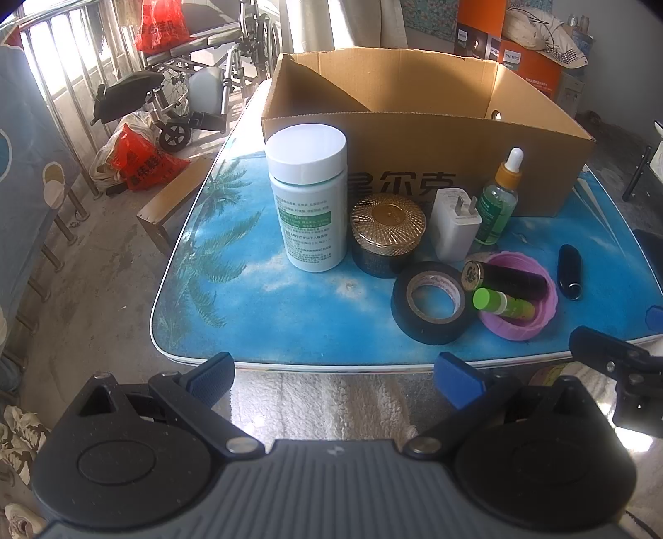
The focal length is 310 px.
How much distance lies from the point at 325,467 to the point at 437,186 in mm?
253

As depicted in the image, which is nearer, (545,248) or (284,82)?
(545,248)

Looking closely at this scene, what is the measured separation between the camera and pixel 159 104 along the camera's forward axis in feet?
4.07

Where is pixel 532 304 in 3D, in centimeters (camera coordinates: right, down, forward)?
(15.7, 1.7, 20.8)

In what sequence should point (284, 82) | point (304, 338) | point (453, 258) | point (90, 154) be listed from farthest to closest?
point (90, 154) → point (284, 82) → point (453, 258) → point (304, 338)

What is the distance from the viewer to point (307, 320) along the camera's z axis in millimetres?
227

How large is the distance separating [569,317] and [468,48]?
167.2 cm

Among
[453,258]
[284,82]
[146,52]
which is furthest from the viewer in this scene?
[146,52]

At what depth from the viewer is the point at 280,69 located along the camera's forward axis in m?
0.28

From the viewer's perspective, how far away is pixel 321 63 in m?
0.34

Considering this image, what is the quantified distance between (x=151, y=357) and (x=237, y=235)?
2.164 feet

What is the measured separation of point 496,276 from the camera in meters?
0.19

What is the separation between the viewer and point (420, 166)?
0.23m

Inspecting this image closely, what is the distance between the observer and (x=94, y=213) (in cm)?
113.6

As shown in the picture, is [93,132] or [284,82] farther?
[93,132]

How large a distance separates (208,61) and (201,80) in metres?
0.64

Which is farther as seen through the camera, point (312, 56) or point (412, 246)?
point (312, 56)

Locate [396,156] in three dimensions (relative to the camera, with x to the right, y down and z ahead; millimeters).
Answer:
(49, -100, 227)

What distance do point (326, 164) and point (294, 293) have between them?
0.352 ft

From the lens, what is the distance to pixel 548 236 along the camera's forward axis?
276 millimetres

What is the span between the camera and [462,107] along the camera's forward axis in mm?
389

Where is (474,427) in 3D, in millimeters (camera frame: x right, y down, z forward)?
(35, 36, 65)

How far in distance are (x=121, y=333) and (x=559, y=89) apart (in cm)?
286.2
